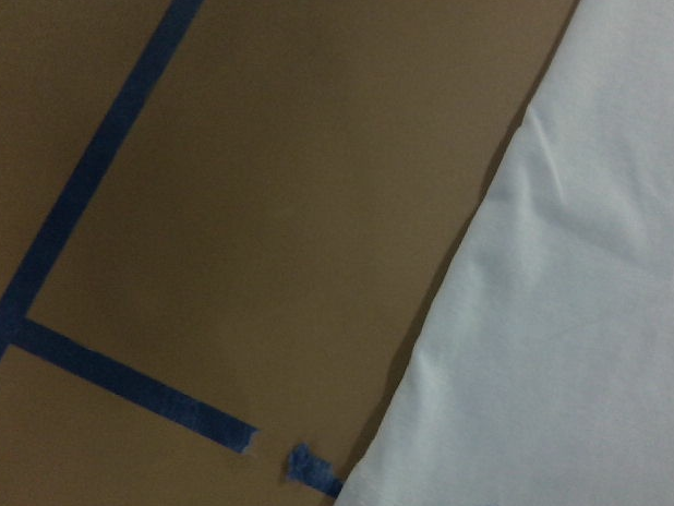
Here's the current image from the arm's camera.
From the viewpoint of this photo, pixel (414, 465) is 7.2 in away.
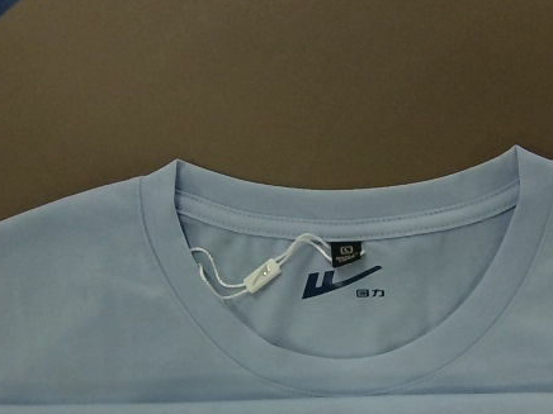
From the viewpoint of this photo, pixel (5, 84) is 11.9 in away.
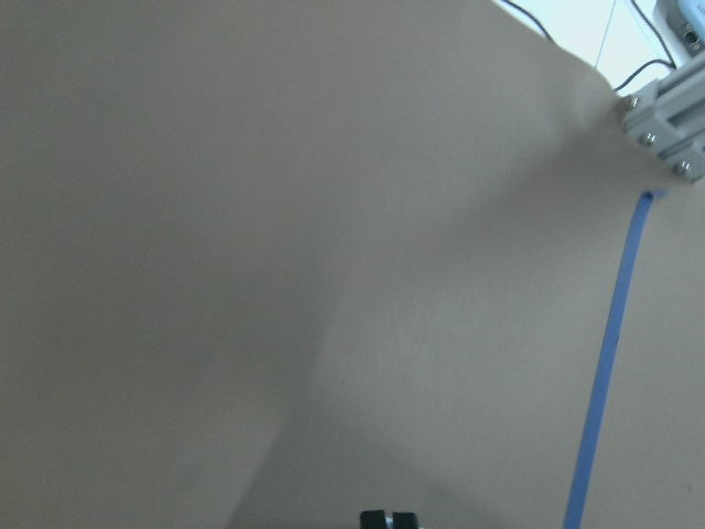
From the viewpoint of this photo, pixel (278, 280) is 8.9 in away.
